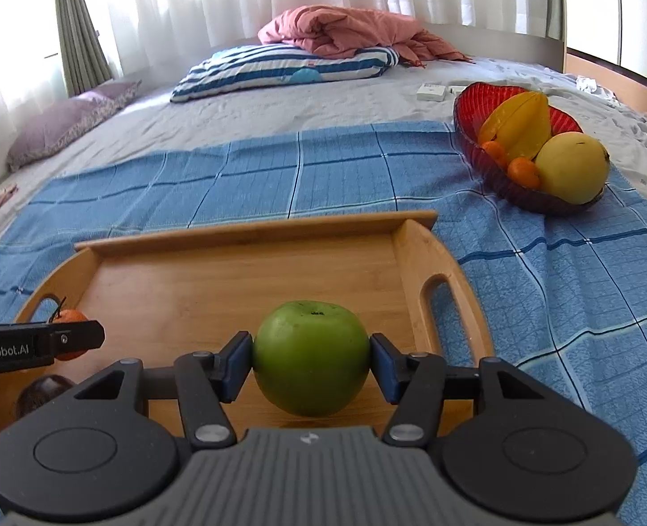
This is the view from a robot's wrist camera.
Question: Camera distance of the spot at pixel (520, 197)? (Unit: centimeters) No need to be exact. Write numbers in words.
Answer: Thirty centimetres

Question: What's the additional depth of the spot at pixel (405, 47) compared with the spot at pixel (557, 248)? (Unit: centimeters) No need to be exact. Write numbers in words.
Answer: Seventy-two centimetres

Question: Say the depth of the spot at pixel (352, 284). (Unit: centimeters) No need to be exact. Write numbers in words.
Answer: Twenty-four centimetres

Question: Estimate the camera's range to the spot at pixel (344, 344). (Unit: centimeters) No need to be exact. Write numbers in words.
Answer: Twelve centimetres

